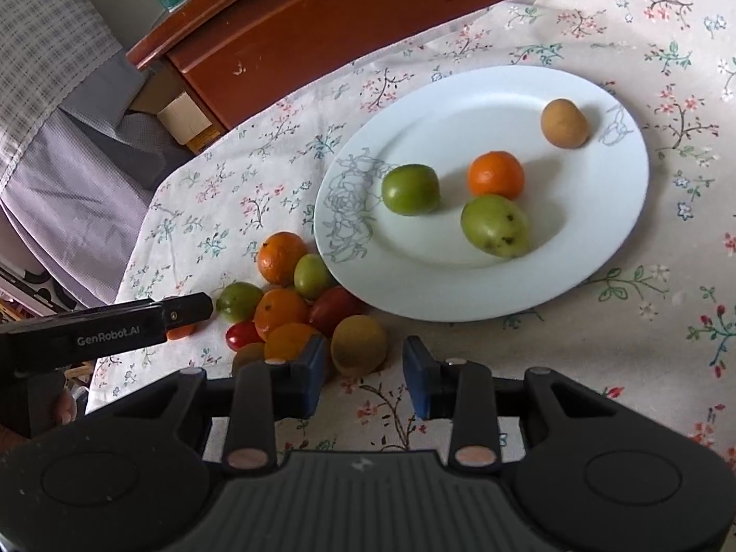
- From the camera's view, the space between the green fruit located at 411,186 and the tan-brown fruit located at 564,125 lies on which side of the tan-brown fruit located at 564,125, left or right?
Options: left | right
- left
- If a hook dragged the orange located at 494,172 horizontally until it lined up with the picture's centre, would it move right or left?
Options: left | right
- left
